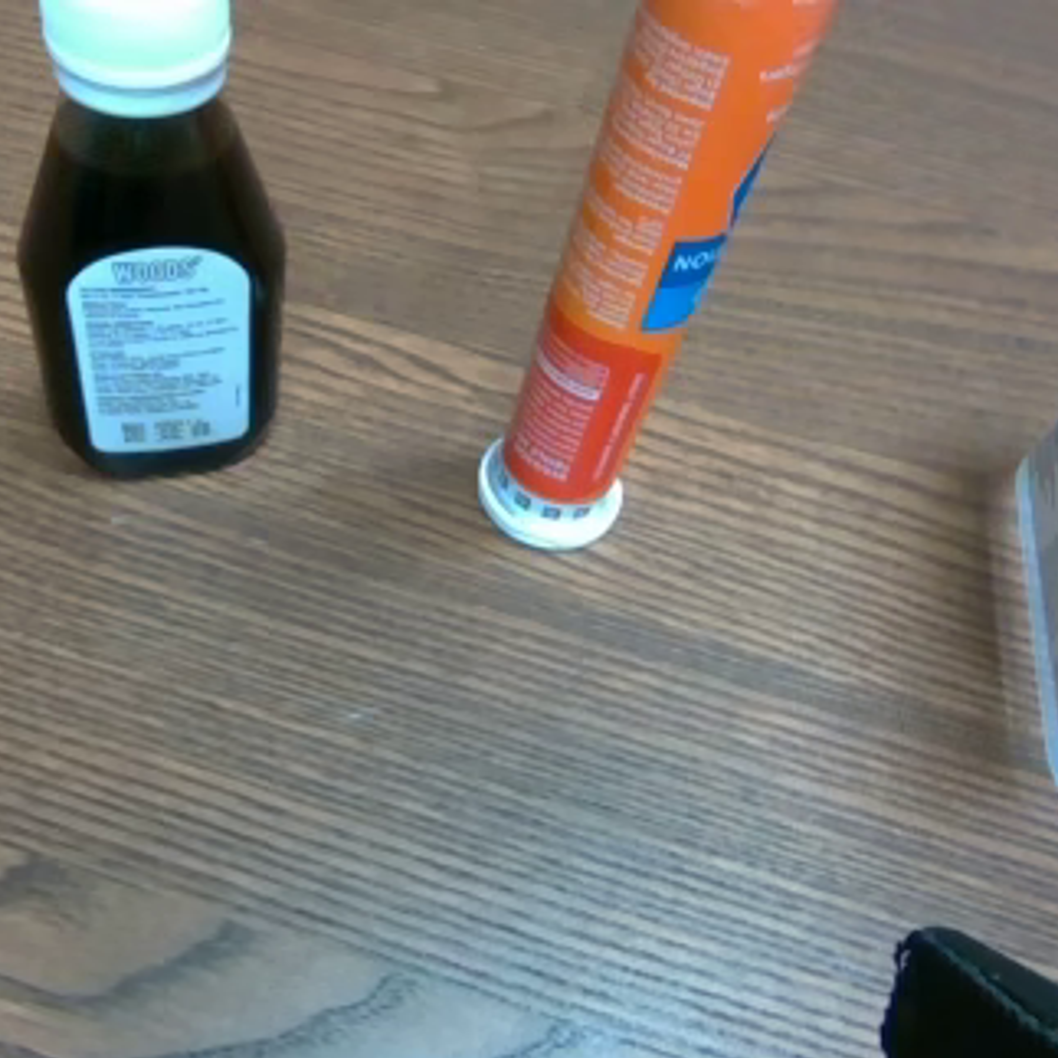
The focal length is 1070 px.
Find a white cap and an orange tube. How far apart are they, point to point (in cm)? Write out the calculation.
White cap: at (135, 50), depth ≈ 16.7 cm
Orange tube: at (718, 50), depth ≈ 15.2 cm
Difference in the image plane ≈ 8.8 cm
Depth difference = 16.7 − 15.2 = 1.5 cm
Total distance = √(difference in the image plane² + depth difference²) = √(8.8² + 1.5²) = 8.9 cm
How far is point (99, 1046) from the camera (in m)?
0.179
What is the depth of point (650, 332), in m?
0.197
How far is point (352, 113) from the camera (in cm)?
33.6
